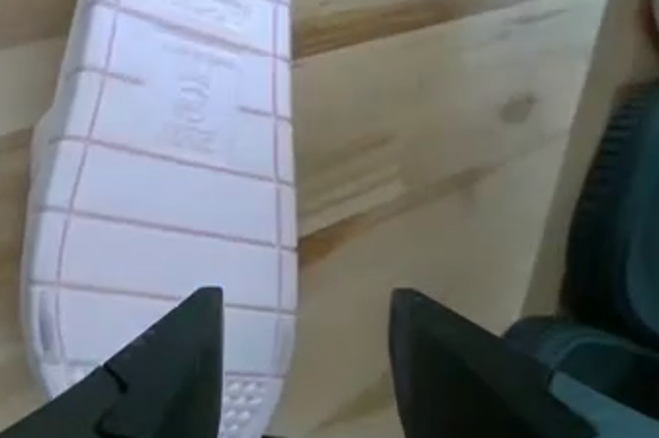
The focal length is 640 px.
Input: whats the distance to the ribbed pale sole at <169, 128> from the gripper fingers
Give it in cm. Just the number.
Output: 13.9
